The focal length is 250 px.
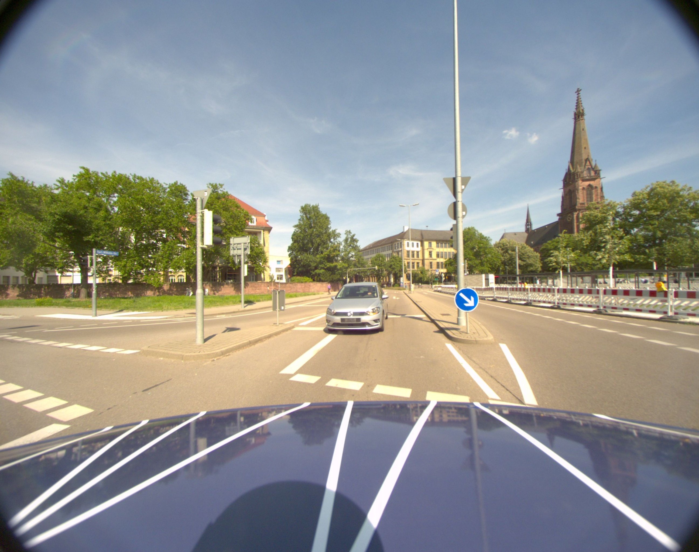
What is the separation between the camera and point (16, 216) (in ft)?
107

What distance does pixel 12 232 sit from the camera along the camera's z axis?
3205cm

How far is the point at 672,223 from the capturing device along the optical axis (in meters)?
44.9

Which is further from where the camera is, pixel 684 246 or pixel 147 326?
pixel 684 246

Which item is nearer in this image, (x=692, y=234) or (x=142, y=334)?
(x=142, y=334)

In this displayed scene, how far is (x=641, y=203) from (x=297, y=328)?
70.9 m

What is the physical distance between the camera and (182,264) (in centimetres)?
3566

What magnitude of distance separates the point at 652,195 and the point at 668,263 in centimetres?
1374

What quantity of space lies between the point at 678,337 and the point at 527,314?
476cm

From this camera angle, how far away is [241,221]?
41033mm

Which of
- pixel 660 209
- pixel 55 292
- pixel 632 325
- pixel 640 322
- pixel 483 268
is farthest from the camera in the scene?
pixel 483 268

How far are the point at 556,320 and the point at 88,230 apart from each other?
111ft

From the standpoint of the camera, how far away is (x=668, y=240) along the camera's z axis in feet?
149

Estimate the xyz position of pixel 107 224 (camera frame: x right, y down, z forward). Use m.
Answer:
(-24.38, -5.47, 24.57)

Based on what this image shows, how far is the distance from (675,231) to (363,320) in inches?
2841

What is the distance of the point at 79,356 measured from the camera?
5.87 meters

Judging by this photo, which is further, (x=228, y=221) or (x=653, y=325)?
(x=228, y=221)

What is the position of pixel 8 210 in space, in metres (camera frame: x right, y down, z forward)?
(-47.16, -9.45, 33.78)

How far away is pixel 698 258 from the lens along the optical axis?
146 ft

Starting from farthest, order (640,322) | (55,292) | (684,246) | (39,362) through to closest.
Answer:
(684,246)
(55,292)
(640,322)
(39,362)

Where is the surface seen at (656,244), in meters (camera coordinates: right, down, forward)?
(60.79, -6.74, 48.84)

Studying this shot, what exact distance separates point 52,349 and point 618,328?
16558mm

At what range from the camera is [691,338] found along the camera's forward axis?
6480 millimetres
